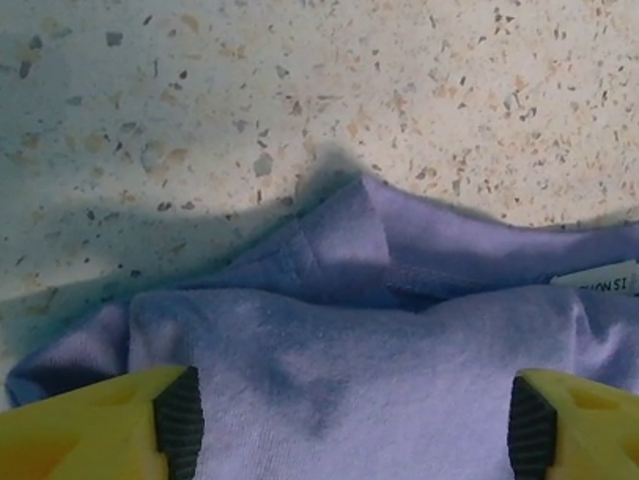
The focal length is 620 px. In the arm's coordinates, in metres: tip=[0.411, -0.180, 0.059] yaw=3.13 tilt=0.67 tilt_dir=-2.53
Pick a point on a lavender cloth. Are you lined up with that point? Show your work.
Lavender cloth: pixel (376, 347)
Going straight down, the gripper lands at: (283, 348)
Gap right in the image: about 0.020 m
Gap up in the image: about -0.003 m
Image right, in the arm's axes = (cos(yaw), sin(yaw)) = (cos(3.13), sin(3.13)) = (-1.000, 0.012)
Image up, in the arm's axes = (-sin(yaw), cos(yaw)) = (-0.012, -1.000)
Move = gap right * image right + gap up * image up = 0.020 * (-1.000, 0.012) + (-0.003) * (-0.012, -1.000) = (-0.020, 0.003) m
Target = tip + move = (0.411, -0.180) + (-0.020, 0.003) = (0.391, -0.177) m
Distance to move = sqrt((-0.020)^2 + 0.003^2) = 0.02022 m
Lined up (within 0.02 m)? 0.02022 >= 0.02, so no
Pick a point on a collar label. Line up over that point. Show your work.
Collar label: pixel (611, 277)
Going straight down, the gripper lands at: (283, 348)
Gap right in the image: about 0.120 m
Gap up in the image: about -0.008 m (measured in the arm's xy plane; from this camera angle, the point appears above the landing spot)
Image right, in the arm's axes = (cos(yaw), sin(yaw)) = (cos(3.13), sin(3.13)) = (-1.000, 0.012)
Image up, in the arm's axes = (-sin(yaw), cos(yaw)) = (-0.012, -1.000)
Move = gap right * image right + gap up * image up = 0.120 * (-1.000, 0.012) + (-0.008) * (-0.012, -1.000) = (-0.120, 0.009) m
Target = tip + move = (0.411, -0.180) + (-0.120, 0.009) = (0.291, -0.171) m
Distance to move = sqrt((-0.120)^2 + 0.009^2) = 0.120 m
Lined up before moving (within 0.02 m)? 0.120 >= 0.02, so no
